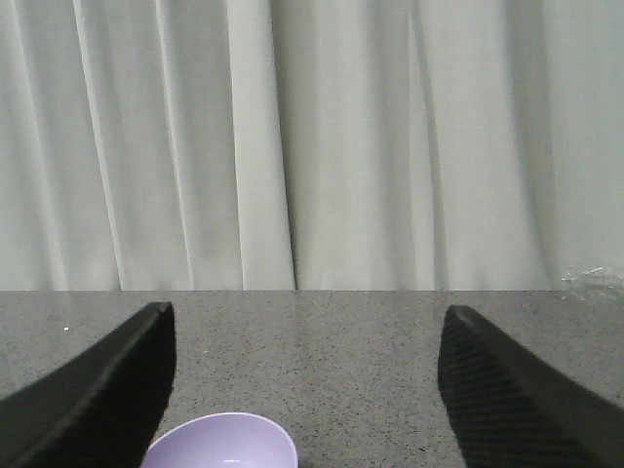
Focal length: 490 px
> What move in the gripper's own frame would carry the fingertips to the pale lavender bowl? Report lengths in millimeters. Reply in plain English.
Expressed in the hand's own frame, the displacement to the pale lavender bowl is 77 millimeters to the left, 275 millimeters down and 242 millimeters forward.
